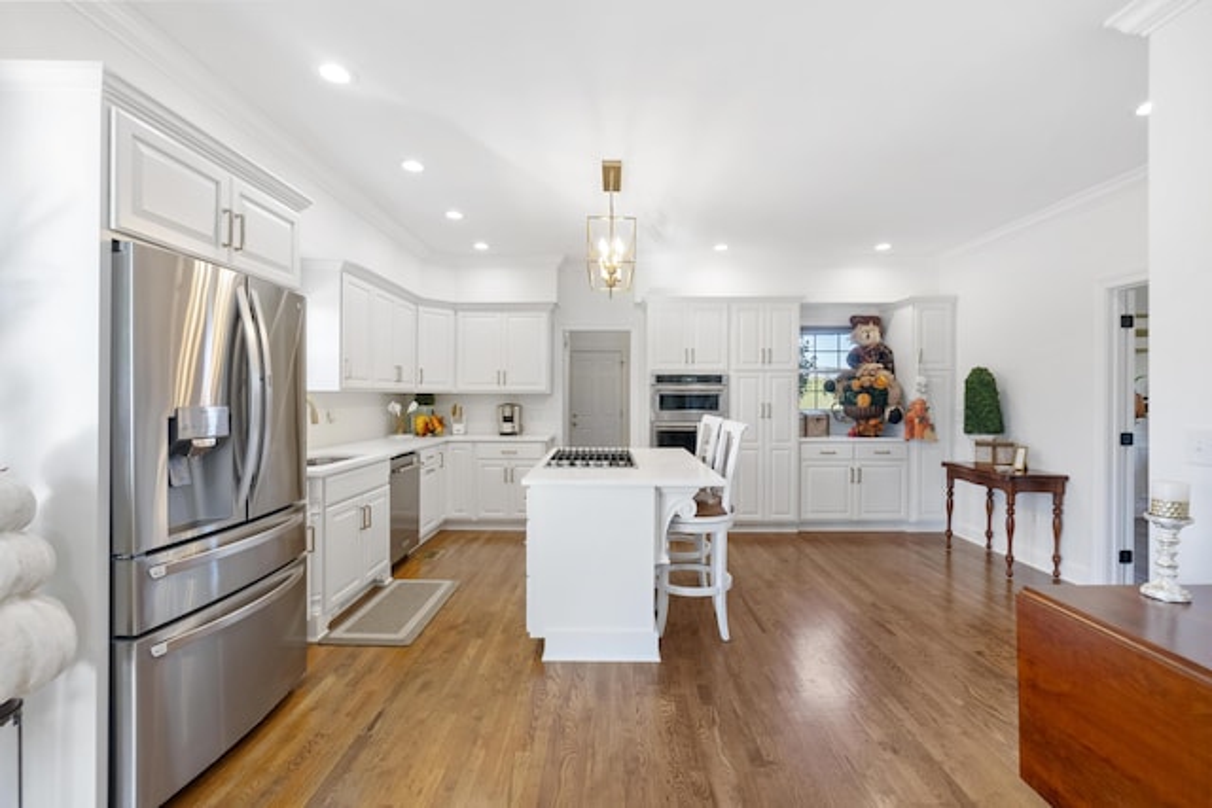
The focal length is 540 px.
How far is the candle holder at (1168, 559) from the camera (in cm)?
140.1
